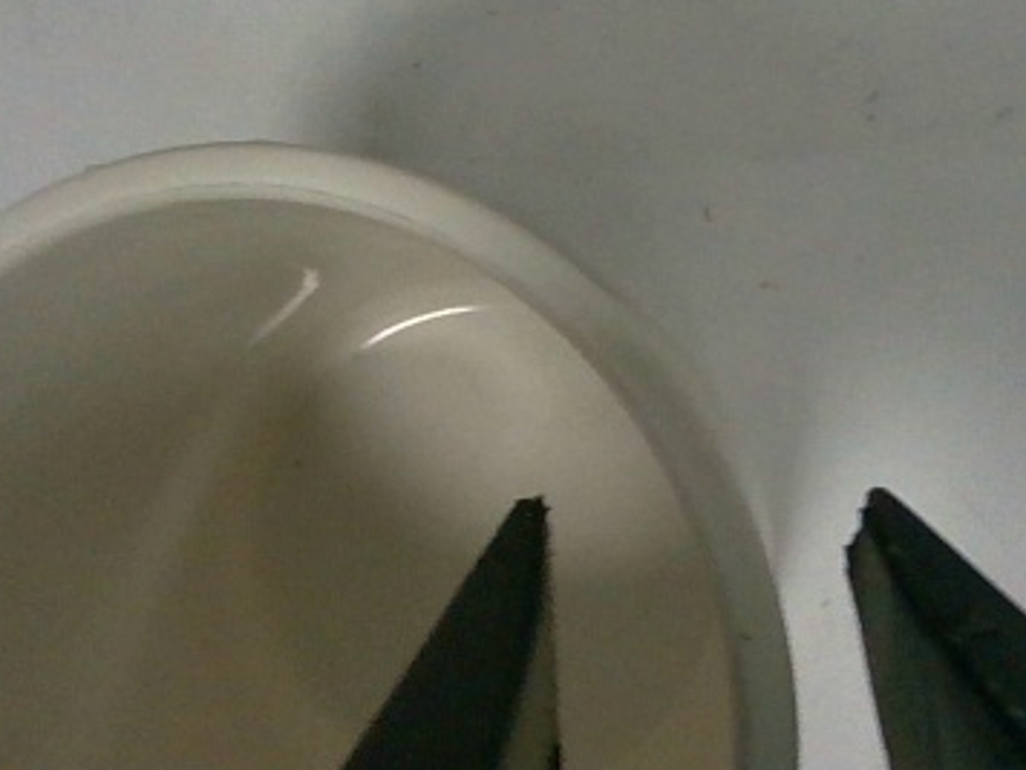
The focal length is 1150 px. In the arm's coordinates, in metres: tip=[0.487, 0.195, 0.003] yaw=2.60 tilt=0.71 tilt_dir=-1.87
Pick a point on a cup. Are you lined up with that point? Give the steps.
Cup: at (154, 537)
Spot straight below the gripper: (647, 516)
Gap right in the picture ≈ -0.073 m
Gap up in the picture ≈ -0.007 m
Picture right, in the arm's axes = (cos(yaw), sin(yaw)) = (cos(2.60), sin(2.60)) = (-0.857, 0.516)
Picture up, in the arm's axes = (-sin(yaw), cos(yaw)) = (-0.516, -0.857)
Move = gap right · picture right + gap up · picture up = -0.073 · (-0.857, 0.516) + (-0.007) · (-0.516, -0.857) = (0.066, -0.032) m
Target = tip + move = (0.487, 0.195) + (0.066, -0.032) = (0.553, 0.163) m
Distance to move = √(0.066² + (-0.032)²) = 0.073 m
Lined up (within 0.02 m)? 0.073 ≥ 0.02, so no
